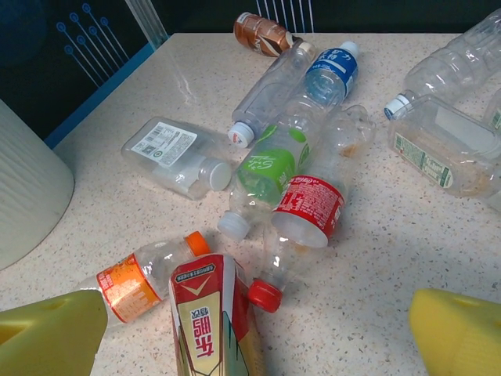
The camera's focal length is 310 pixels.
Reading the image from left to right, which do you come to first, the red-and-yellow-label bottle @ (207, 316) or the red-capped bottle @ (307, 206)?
the red-and-yellow-label bottle
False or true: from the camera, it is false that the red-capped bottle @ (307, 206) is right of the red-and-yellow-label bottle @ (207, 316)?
false
